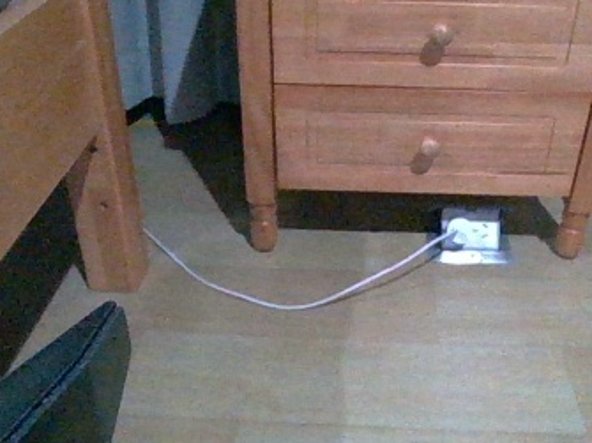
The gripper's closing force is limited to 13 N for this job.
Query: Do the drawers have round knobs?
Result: Yes, the drawers have round knobs.
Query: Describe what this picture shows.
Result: A wooden chest of drawers stands beside another piece of wooden furniture, with a pale cable running across the floor to a plug in a socket under the drawers.
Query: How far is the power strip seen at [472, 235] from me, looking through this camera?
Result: Along the camera's viewing axis, the power strip seen at [472, 235] is 944 millimetres out.
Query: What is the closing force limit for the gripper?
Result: The closing force limit is 13 N.
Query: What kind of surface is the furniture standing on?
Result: It is standing on a light, wood-look floor.
